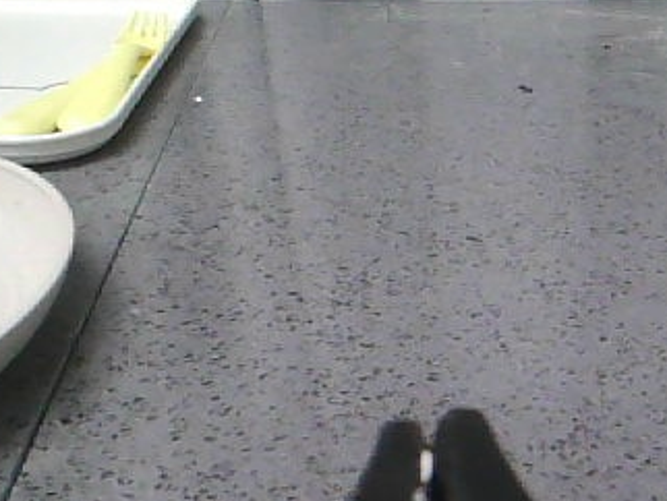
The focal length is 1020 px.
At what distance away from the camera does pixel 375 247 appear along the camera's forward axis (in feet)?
1.184

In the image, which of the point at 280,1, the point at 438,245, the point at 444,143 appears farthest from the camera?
the point at 280,1

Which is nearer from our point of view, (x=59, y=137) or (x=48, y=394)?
(x=48, y=394)

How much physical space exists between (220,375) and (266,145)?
17.6 centimetres

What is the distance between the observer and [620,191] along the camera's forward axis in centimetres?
39.9

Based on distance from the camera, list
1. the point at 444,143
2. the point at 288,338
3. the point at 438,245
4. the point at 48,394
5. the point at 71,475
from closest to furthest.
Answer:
1. the point at 71,475
2. the point at 48,394
3. the point at 288,338
4. the point at 438,245
5. the point at 444,143

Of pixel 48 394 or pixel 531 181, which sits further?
pixel 531 181

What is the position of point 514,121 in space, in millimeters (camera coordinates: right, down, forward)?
(85, -61, 474)

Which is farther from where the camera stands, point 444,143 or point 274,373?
point 444,143

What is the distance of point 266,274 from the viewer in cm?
34.5

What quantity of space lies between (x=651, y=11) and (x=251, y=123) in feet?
1.061

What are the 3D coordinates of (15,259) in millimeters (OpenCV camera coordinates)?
(-99, 3, 334)

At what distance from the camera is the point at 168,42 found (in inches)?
21.48

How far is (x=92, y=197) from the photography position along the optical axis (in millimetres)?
405

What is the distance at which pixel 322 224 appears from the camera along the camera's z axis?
37.7 centimetres

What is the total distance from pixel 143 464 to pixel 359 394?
0.194 ft

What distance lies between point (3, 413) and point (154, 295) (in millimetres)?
67

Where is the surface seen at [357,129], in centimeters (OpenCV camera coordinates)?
(1.1, -5.6, 46.8)

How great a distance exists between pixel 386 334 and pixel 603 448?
0.257ft

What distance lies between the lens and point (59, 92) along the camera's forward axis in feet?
1.583

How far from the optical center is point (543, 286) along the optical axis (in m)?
0.332

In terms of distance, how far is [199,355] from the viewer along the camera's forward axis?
302 millimetres

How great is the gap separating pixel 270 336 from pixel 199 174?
130mm
